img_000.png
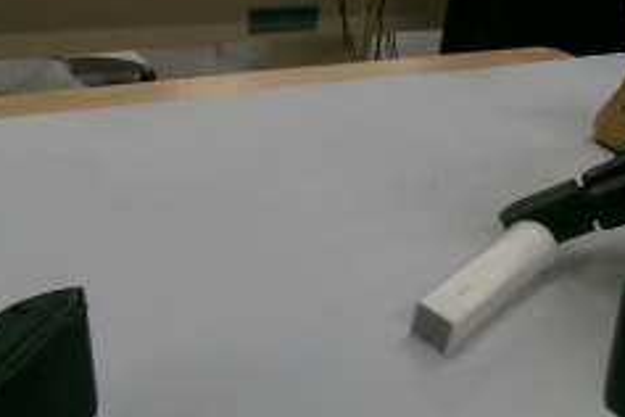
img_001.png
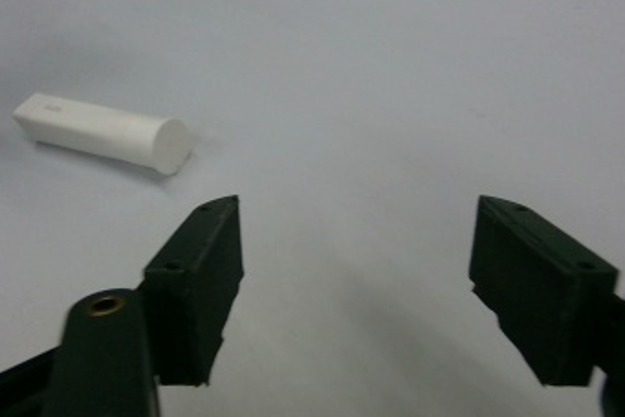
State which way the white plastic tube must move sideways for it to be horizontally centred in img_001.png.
Right
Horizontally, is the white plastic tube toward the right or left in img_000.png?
Right
